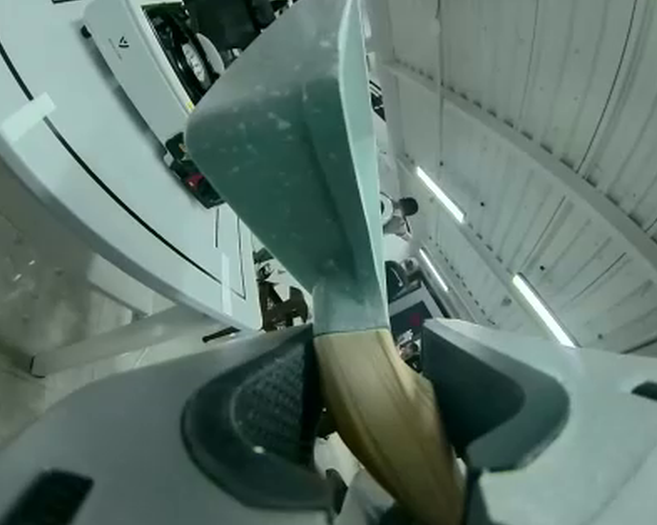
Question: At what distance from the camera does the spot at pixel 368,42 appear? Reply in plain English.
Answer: Close to 9.2 feet.

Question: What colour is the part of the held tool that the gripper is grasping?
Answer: Light brown, like wood

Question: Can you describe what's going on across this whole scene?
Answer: A gripper with dark pads is holding a tool that has a light brown, wood-like handle and a broad, dull green head. To the left is a white table with a black line across it and some white and dark equipment on top. On the right, a pale ribbed ceiling with beams and bright strip lights appears at a steep tilt.

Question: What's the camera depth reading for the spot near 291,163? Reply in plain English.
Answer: I'd say 0.2 feet.

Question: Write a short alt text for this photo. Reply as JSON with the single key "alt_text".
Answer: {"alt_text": "Wide-angle view of a gripper holding a tool with a green head and a wooden handle in a large indoor space"}

